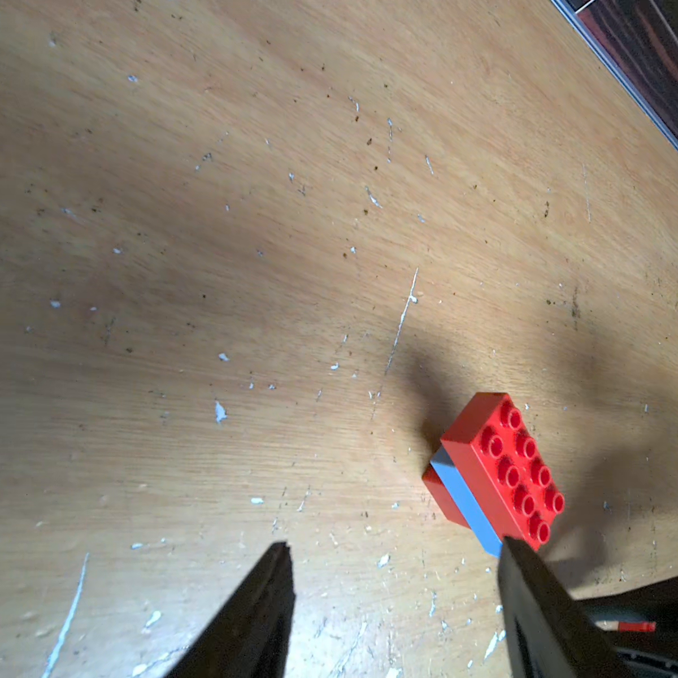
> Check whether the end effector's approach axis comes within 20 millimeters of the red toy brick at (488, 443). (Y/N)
N
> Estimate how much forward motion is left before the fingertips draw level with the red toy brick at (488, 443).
approx. 0.061 meters
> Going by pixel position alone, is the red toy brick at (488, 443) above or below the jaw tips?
above
